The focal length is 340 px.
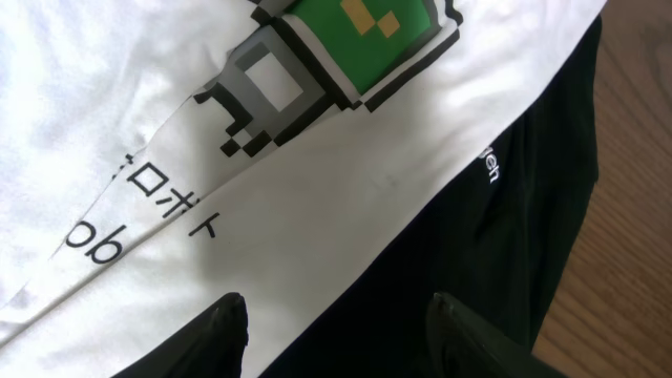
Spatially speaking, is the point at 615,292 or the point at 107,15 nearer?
the point at 107,15

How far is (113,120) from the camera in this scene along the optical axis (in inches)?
5.08

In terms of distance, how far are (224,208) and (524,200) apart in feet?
0.510

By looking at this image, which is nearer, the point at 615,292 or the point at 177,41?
the point at 177,41

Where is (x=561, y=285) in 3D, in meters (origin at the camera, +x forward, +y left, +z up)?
(0.220, -0.144, -0.062)

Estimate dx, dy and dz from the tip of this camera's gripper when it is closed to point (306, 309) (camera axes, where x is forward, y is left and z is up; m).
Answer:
(0.055, 0.014, -0.019)

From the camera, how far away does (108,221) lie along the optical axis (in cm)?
12.8

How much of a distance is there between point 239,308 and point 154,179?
0.072 metres

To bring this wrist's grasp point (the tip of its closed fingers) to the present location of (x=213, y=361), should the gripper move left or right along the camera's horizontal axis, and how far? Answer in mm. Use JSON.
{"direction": "left", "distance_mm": 26}

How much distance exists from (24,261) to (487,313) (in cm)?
20.5

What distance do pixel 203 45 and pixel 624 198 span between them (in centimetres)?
28.0

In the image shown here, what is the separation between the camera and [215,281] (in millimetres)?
139

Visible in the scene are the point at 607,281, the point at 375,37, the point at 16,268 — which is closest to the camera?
the point at 16,268

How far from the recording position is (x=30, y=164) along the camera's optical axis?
0.122 metres

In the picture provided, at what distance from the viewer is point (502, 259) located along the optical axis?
18.2cm

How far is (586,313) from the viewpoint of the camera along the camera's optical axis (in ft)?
0.748

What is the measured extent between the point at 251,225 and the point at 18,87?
3.79 inches

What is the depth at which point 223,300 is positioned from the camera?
0.281 ft

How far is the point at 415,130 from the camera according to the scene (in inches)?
6.54

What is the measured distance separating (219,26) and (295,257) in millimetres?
101

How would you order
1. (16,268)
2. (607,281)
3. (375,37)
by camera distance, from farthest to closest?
(607,281) → (375,37) → (16,268)

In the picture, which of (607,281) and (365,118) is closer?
(365,118)

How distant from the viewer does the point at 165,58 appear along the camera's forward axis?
5.27 inches

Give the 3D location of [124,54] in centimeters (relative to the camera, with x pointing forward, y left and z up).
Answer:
(13.0, 8.3, 5.2)

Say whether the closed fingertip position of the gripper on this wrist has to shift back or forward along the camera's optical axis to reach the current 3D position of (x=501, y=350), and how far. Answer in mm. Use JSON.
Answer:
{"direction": "back", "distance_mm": 34}

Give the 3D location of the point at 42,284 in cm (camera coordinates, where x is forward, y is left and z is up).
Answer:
(12.2, 10.7, -3.4)

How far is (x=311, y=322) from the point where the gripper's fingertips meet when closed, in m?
0.063
